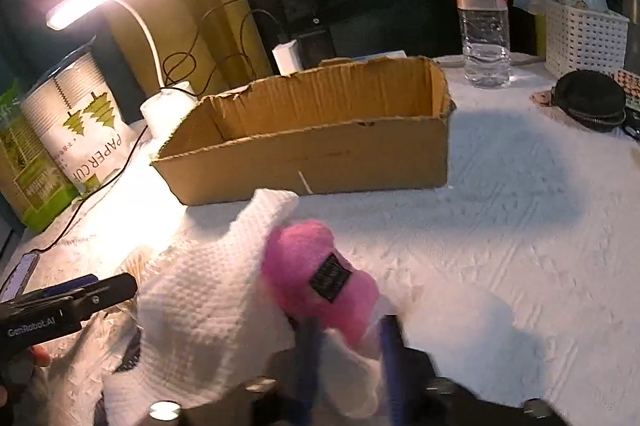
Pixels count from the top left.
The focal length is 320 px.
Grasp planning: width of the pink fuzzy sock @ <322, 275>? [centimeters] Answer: My estimate is 4.3 cm.
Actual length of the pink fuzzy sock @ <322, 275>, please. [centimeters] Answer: around 7.3 cm
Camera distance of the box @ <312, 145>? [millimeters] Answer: It's roughly 217 mm from the lens.
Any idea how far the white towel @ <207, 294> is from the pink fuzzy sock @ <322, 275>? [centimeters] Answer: Straight line: 5.8 cm.
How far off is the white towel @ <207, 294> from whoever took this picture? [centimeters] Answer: I'd say 14.2 cm.
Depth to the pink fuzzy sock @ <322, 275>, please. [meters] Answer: It's roughly 0.161 m from the lens.
